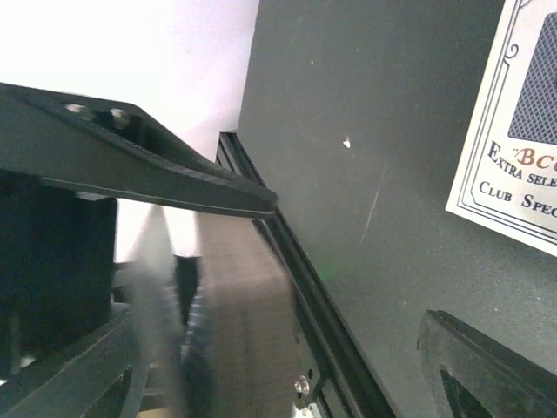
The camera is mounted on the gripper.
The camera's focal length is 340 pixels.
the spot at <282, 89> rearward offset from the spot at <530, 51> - 23 cm.
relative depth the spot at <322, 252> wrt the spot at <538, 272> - 15 cm.
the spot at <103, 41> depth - 44 cm.
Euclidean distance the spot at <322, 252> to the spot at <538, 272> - 16 cm.
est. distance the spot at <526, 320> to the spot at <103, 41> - 51 cm.
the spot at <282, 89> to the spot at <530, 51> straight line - 25 cm.
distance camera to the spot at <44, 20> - 41 cm.
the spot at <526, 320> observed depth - 14 cm.
